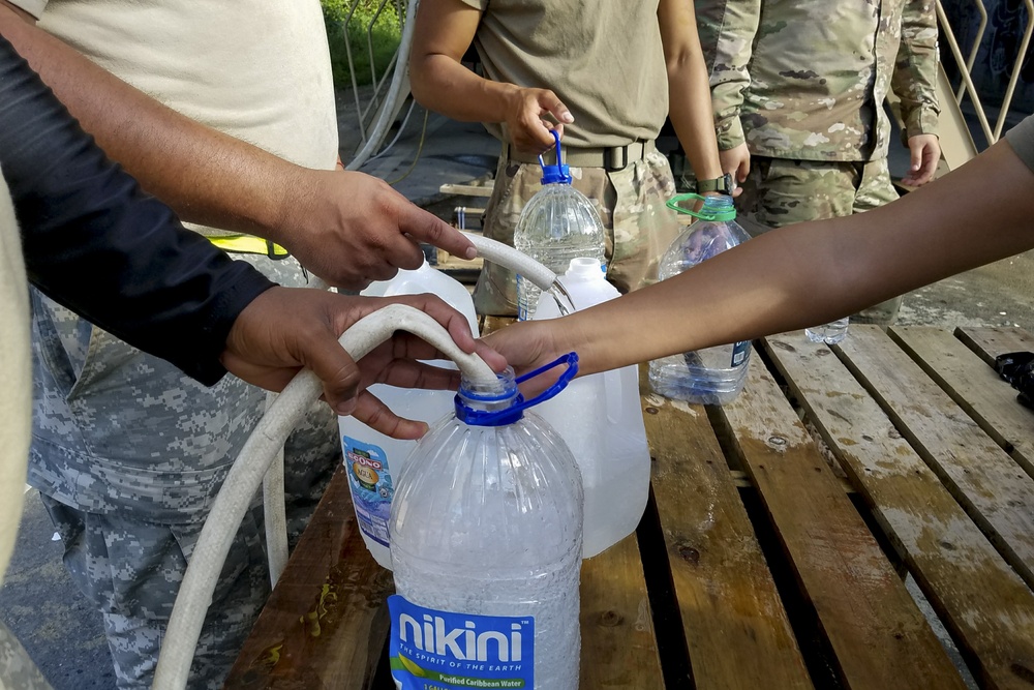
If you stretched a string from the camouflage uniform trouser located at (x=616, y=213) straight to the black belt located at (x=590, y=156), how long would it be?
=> About 0.11 m.
